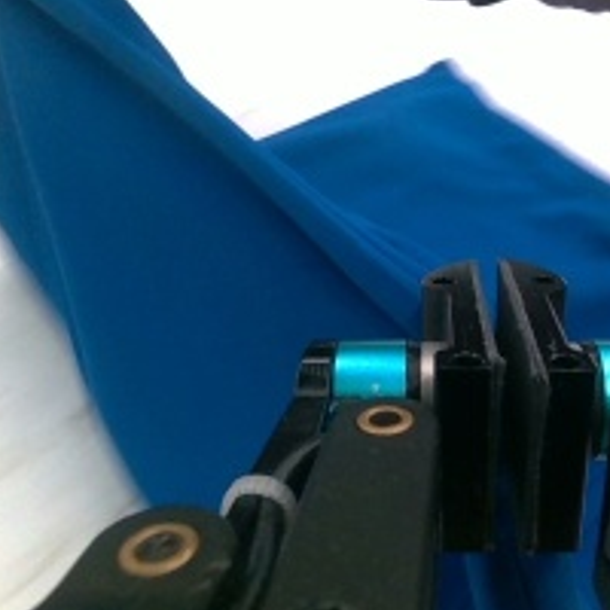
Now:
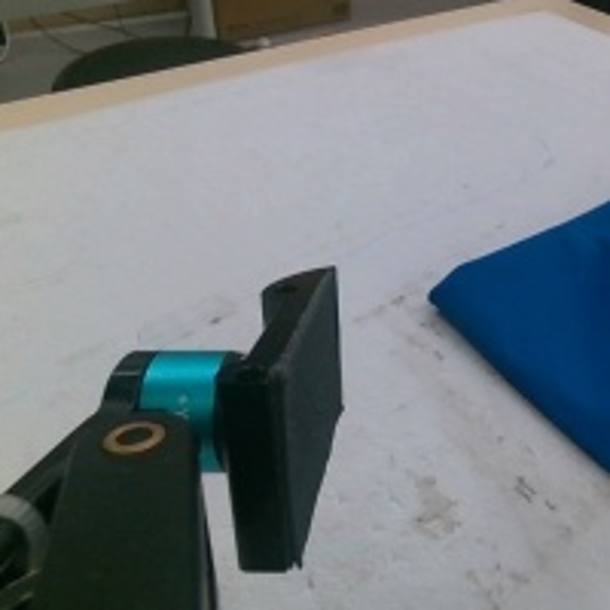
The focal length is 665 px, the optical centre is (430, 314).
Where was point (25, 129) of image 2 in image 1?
out of view
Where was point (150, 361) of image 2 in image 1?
on the gripper
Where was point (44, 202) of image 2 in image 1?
out of view
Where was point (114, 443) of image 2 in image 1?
on the gripper
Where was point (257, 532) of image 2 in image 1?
on the gripper
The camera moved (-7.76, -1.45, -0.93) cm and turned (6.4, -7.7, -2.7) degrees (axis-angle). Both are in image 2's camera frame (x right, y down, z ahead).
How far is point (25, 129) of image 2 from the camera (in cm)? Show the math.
Match in image 1: out of view, so can't triangulate
Depth by eye ~ 37.2 cm
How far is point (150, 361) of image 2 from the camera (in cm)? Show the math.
Match in image 1: it moves with the camera, so can't triangulate
Depth by eye ~ 8.6 cm
